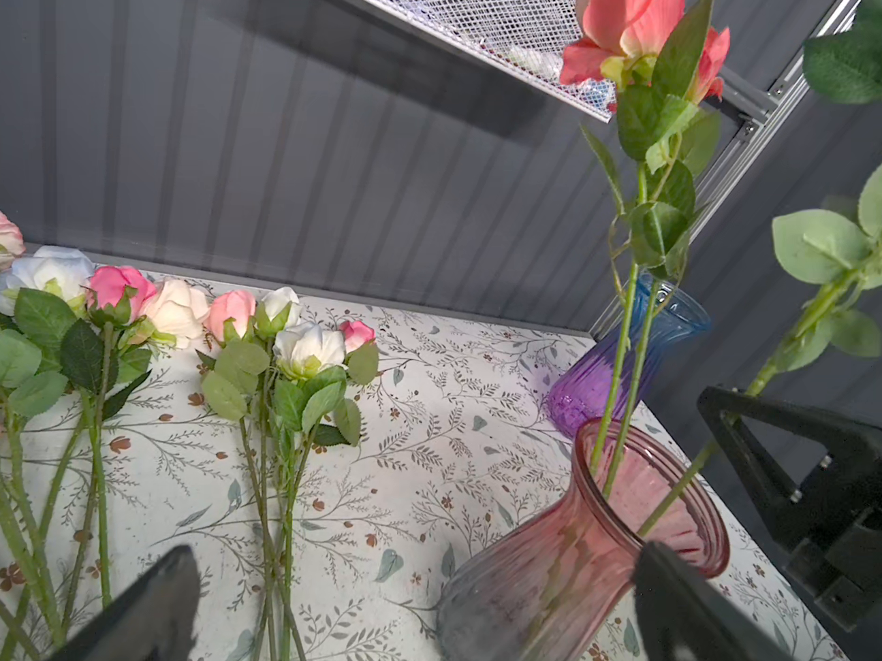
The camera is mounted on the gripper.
If I stand where the camera is, which way do I move my hand to go from the white bloom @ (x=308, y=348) to the blue-to-purple vase @ (x=576, y=399), left or right?
Options: right | left
right

Which side of the image has the white bloom in it, right or left?
Options: right | left
left

Would the white bloom lead if the pink vase @ (x=526, y=603) and the white bloom got reeled in toward the camera together?
Options: yes | no
no

When the blue-to-purple vase @ (x=576, y=399) is dragged toward the photo's centre, which side of it trails, right or left?
Options: left | right
right

After turning the picture upside down, would the pink vase @ (x=526, y=603) end up nearer the top edge than the white bloom?
Options: no | yes
yes

Moving your eyes downward from the top of the picture, which do you hit first: the pink vase @ (x=526, y=603) or the white bloom?
Options: the pink vase | the white bloom
the white bloom

